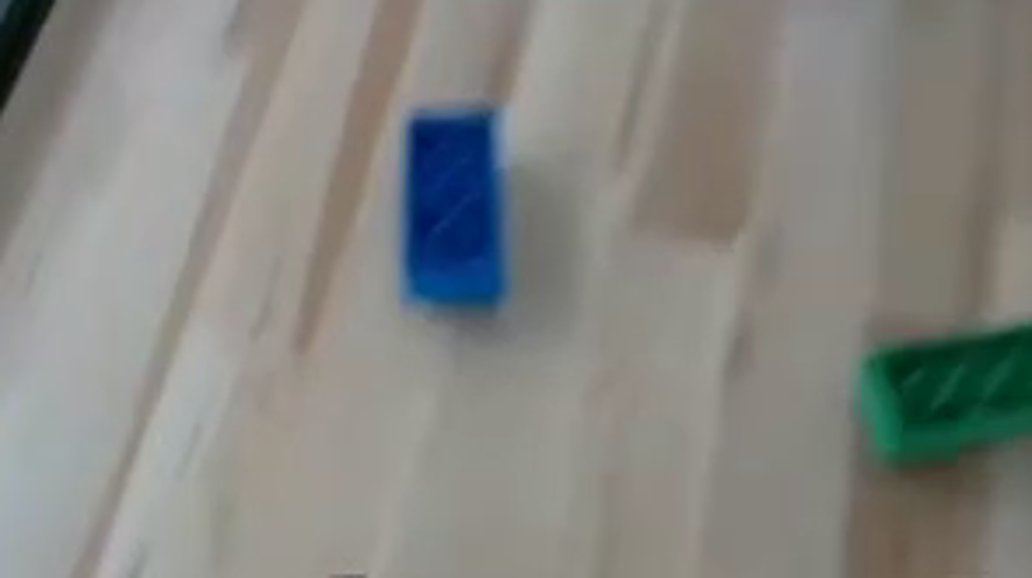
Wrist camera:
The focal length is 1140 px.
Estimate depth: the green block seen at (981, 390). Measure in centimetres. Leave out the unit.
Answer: 34.9
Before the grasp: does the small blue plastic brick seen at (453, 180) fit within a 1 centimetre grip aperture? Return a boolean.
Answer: False
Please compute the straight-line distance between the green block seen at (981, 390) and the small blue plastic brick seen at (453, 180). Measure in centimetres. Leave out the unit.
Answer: 18.3
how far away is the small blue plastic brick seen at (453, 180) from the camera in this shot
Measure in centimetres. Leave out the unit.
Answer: 37.8
